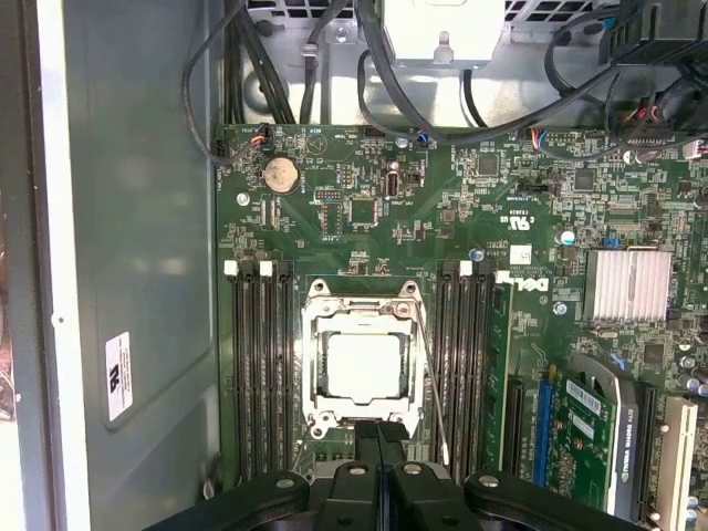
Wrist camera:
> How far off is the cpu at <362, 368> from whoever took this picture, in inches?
Estimated at 10.6in.
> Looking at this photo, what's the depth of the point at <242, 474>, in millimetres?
I'd estimate 285mm.
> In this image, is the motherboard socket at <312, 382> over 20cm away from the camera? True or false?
True.
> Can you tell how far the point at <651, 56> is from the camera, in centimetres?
The camera is 20.0cm from the point at <651, 56>.
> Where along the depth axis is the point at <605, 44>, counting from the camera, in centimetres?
21.0cm, roughly.
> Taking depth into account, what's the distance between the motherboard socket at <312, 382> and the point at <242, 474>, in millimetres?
Looks like 78mm.
